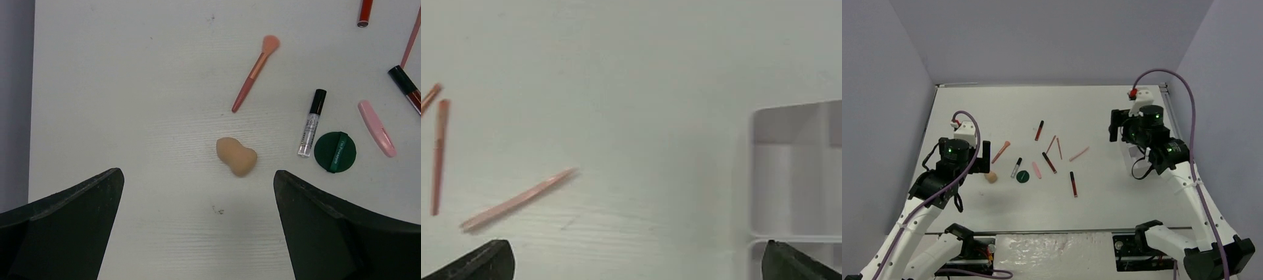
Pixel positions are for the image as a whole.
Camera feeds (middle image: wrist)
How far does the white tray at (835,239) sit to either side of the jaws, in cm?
Right by 12.4 centimeters

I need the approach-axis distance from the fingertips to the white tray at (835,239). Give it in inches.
3.5 inches

